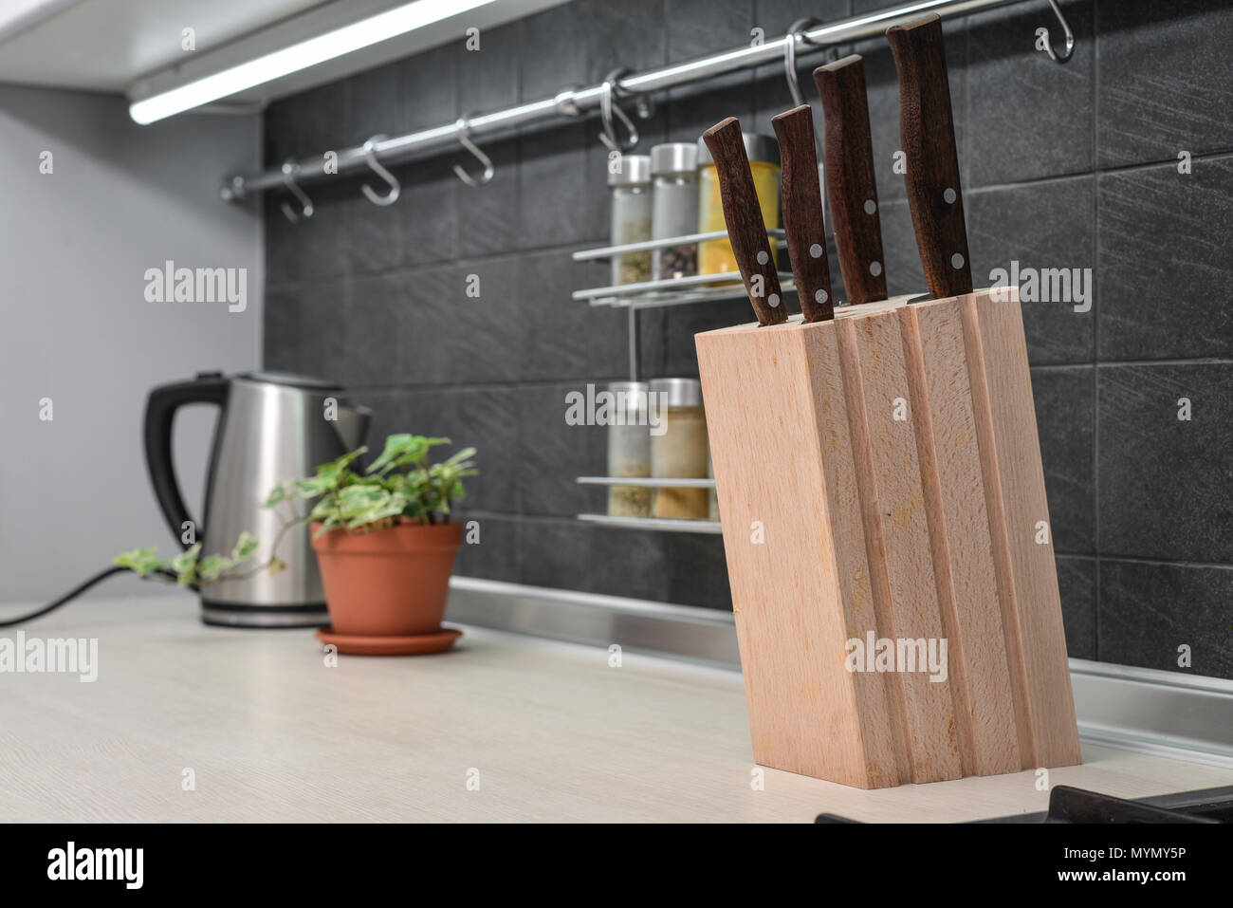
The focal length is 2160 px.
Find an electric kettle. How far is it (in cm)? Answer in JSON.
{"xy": [245, 480], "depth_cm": 173.5}
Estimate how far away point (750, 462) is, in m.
1.208
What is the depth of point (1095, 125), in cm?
136.1
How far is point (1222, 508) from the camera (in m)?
1.298
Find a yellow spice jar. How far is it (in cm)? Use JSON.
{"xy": [715, 208], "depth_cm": 148.8}
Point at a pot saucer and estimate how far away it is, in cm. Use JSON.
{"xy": [390, 643], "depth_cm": 158.6}
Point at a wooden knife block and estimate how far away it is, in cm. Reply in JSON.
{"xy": [892, 539], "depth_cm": 117.9}
